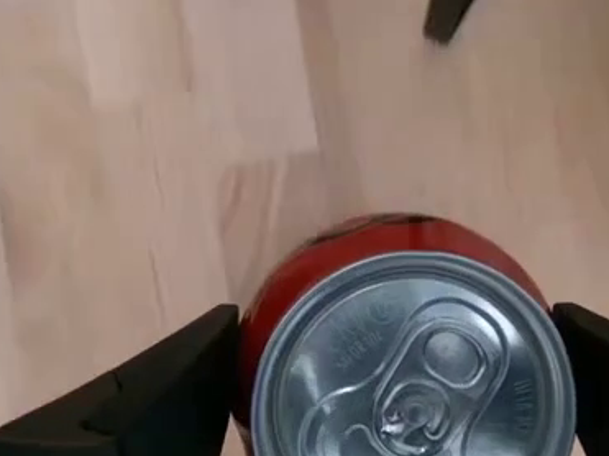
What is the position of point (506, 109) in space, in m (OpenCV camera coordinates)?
(0.082, -0.048, 0.211)

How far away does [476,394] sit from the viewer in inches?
3.41

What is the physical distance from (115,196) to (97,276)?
0.112 feet

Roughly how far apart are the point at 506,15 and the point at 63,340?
0.744 ft

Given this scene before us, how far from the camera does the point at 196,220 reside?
8.84 inches

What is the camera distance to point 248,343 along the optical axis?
0.321 feet

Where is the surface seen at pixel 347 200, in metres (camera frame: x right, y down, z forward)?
(0.018, -0.011, 0.217)

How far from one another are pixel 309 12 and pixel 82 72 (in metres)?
0.10

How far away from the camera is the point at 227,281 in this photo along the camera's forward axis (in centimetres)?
22.1

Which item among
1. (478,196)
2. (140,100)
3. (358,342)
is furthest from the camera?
(140,100)

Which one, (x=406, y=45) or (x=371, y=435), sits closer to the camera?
(x=371, y=435)

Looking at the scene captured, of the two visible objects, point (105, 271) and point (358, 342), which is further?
point (105, 271)

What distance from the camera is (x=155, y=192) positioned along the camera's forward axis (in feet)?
0.75

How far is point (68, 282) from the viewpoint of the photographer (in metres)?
0.23

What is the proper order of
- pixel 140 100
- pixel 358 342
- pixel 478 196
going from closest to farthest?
pixel 358 342, pixel 478 196, pixel 140 100

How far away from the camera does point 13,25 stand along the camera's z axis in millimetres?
241

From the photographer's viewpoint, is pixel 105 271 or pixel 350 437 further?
pixel 105 271

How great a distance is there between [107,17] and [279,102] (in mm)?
84

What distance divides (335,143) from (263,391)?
5.79 inches

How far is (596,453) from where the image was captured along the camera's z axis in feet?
0.28

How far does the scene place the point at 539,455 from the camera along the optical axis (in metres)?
0.09

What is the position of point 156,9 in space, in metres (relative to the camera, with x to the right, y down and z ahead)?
(-0.062, -0.093, 0.233)

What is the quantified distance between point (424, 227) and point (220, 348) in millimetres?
42
